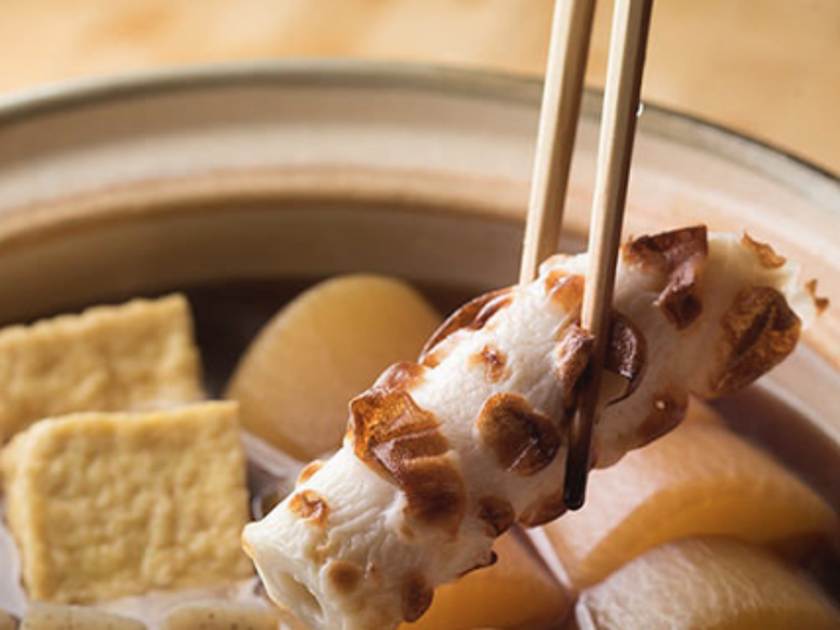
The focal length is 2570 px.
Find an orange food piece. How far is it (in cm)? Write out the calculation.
Position in the image: (683, 501)
Edge pixels: (544, 528), (799, 479)
Size in the image = sqrt((799 - 544)^2 + (528 - 479)^2) = 260 px
Actual size ≈ 6.2 cm
Distance from the camera = focal length * actual size / size in the image = 2570 * 6.2 / 260 = 61.3 cm
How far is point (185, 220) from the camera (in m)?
0.70
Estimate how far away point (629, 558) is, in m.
0.60
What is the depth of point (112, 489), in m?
0.62
